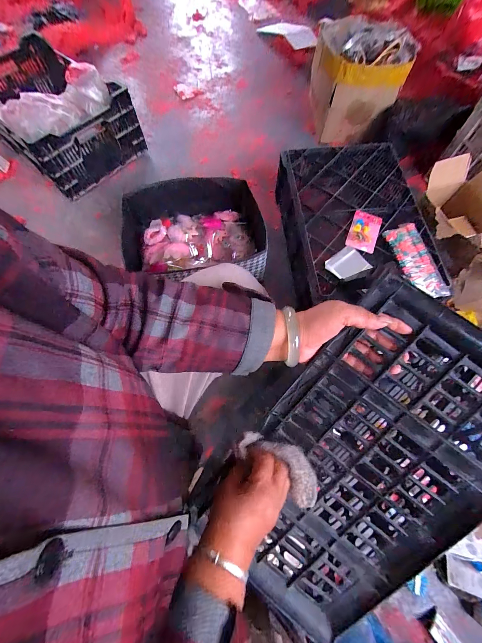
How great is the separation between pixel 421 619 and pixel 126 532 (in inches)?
33.78

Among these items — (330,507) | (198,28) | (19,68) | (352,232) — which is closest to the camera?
(330,507)

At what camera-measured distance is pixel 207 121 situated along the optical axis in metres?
1.271

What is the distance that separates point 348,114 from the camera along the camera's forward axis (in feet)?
3.490

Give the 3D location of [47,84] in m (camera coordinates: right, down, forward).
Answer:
(-0.913, -1.117, 1.231)

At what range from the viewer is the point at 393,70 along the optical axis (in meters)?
0.937

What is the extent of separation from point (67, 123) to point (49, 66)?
55.8 cm

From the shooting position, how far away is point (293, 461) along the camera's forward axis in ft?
1.093

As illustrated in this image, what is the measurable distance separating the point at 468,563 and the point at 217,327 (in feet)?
2.738

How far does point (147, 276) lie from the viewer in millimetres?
303

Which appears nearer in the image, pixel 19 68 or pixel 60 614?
pixel 60 614

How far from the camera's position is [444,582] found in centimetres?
62.9

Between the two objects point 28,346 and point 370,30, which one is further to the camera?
point 370,30

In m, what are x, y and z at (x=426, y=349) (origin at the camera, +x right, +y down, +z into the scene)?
(0.219, 0.033, 0.309)

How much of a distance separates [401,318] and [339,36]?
1398 millimetres

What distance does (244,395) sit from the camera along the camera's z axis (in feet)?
2.524

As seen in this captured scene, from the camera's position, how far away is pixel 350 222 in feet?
2.504

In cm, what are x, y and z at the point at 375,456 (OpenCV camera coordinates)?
(17.4, 17.4, 33.7)

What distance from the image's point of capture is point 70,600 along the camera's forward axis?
0.143 metres

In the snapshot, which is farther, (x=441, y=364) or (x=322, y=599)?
(x=322, y=599)

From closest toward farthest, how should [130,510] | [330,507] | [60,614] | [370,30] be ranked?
[60,614] → [130,510] → [330,507] → [370,30]

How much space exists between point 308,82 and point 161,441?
1.639 m

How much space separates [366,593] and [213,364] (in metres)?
0.385
